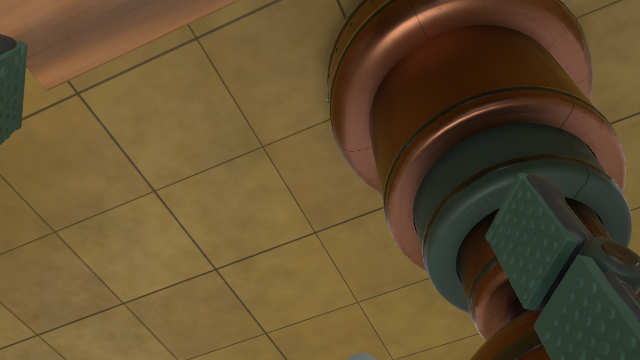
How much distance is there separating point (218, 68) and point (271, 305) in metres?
0.76

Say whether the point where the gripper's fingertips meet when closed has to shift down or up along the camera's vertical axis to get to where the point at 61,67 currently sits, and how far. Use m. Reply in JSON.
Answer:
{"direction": "up", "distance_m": 0.063}

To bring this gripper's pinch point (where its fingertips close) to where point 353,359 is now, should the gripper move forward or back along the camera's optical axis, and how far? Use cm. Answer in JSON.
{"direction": "back", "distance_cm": 13.5}

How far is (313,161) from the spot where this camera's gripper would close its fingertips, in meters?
1.29

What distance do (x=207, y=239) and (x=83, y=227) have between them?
315 mm

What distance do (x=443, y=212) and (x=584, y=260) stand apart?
0.70 meters

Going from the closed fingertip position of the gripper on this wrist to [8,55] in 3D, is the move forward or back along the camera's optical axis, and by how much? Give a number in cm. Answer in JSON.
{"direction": "back", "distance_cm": 2.8}

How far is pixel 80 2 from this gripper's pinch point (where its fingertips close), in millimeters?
250

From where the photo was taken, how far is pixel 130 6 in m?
0.36

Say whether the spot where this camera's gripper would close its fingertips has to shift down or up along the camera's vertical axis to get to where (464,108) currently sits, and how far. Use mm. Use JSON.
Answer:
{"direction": "up", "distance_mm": 94}

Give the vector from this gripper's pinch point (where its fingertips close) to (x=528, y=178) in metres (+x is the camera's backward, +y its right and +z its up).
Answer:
(-0.004, 0.072, -0.008)

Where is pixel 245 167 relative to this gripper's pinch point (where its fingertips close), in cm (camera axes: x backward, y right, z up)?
(-129.1, -16.9, 2.2)

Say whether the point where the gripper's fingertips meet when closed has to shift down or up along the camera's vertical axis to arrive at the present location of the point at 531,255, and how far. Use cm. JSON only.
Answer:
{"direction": "down", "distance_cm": 2.9}

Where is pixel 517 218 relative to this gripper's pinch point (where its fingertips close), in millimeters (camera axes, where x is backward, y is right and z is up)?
(-2, 68, -20)

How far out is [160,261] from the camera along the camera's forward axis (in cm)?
163.2

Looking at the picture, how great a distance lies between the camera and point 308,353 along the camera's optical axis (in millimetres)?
1889

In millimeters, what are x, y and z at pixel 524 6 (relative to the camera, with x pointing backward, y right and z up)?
(-1053, 356, 302)

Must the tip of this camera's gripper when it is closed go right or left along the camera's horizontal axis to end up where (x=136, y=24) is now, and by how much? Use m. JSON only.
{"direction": "left", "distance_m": 0.101}

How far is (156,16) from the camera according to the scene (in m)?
0.37

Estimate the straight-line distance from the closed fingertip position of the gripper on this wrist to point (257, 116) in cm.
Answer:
122.4
